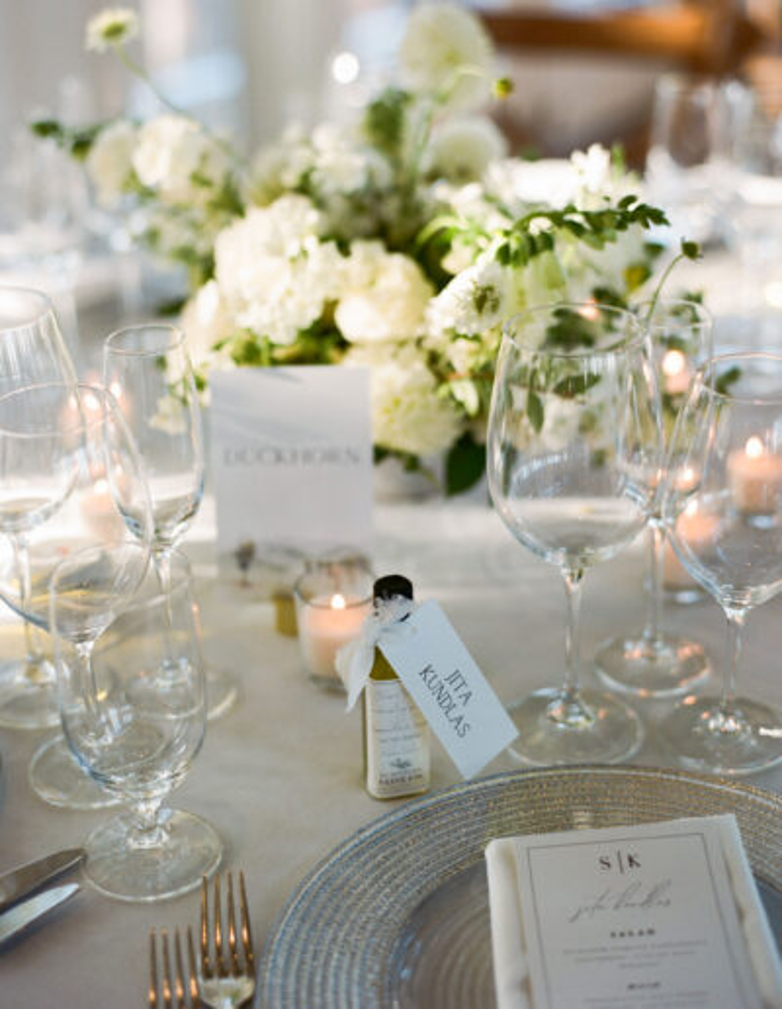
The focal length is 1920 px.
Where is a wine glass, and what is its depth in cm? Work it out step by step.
Pixel: (573, 489)
Endpoints: (573, 306), (573, 759)
Size in the image = 759 − 306 = 453 px
Physical size ≈ 21.9 cm
Distance = focal length × physical size / size in the image = 1920 × 21.9 / 453 = 92.8 cm
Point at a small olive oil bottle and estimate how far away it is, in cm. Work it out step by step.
Pixel: (393, 722)
Endpoints: (386, 577), (397, 796)
Size in the image = √((397 − 386)² + (796 − 577)²) = 219 px
Physical size ≈ 10.4 cm
Distance = focal length × physical size / size in the image = 1920 × 10.4 / 219 = 91.2 cm
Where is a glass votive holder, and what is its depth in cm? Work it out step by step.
Pixel: (329, 616)
Endpoints: (317, 683), (341, 566)
Size in the image = √((341 − 317)² + (683 − 566)²) = 119 px
Physical size ≈ 6.3 cm
Distance = focal length × physical size / size in the image = 1920 × 6.3 / 119 = 101.6 cm
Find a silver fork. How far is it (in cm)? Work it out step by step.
Pixel: (229, 963)
Endpoints: (227, 875), (227, 1008)
Size in the image = 1008 − 875 = 133 px
Physical size ≈ 5.6 cm
Distance = focal length × physical size / size in the image = 1920 × 5.6 / 133 = 80.8 cm
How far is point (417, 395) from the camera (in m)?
1.112
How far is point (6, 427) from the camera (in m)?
0.964
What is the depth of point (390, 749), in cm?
91.5
